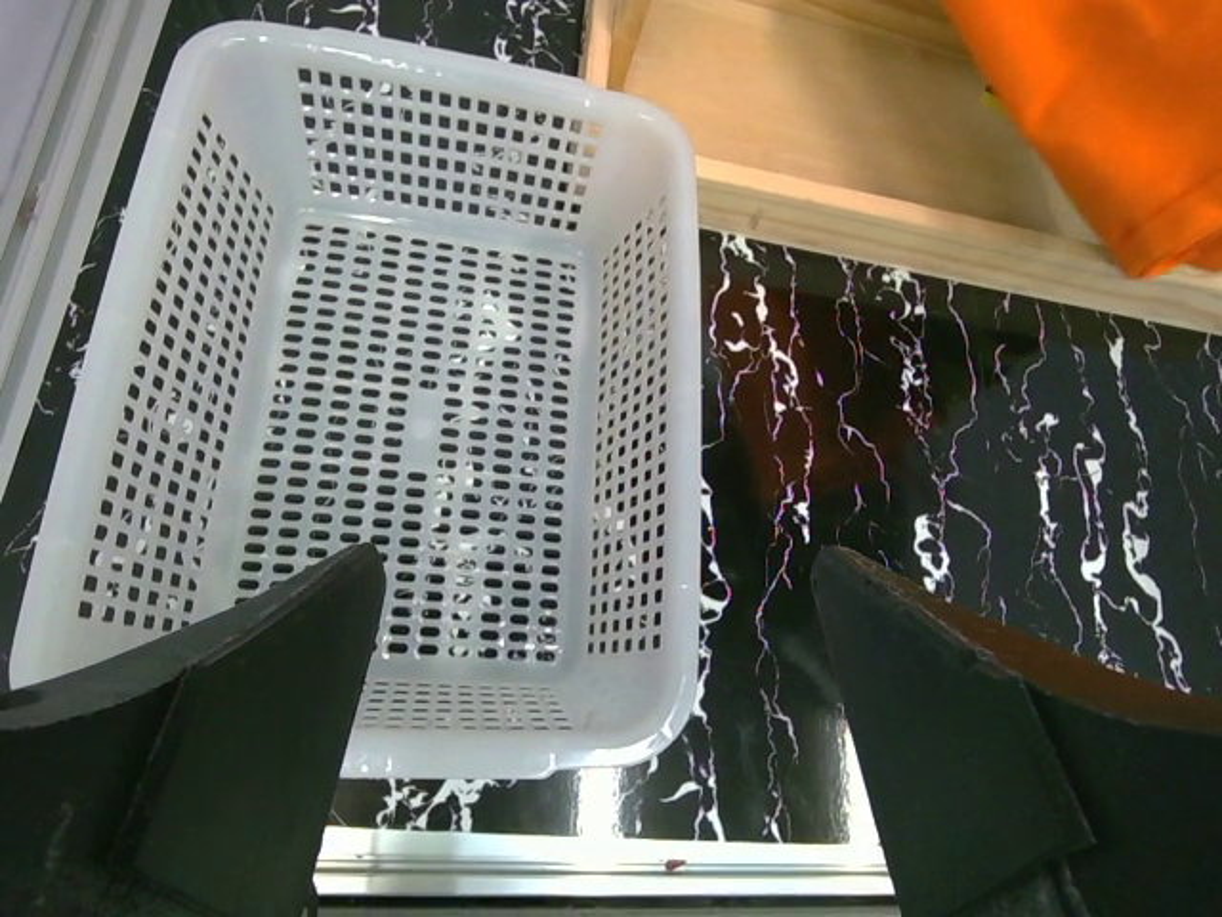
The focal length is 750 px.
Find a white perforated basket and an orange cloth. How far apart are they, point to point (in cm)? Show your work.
White perforated basket: at (401, 314), depth ≈ 44.9 cm
Orange cloth: at (1110, 85), depth ≈ 41.8 cm
Offset in the image plane ≈ 42.9 cm
Depth offset = 44.9 - 41.8 = 3.1 cm
Straight-line distance = sqrt(offset in the image plane^2 + depth offset^2) = sqrt(42.9^2 + 3.1^2) = 43.0 cm
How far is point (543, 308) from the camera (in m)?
0.472
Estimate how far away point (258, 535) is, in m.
0.391
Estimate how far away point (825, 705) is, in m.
0.442
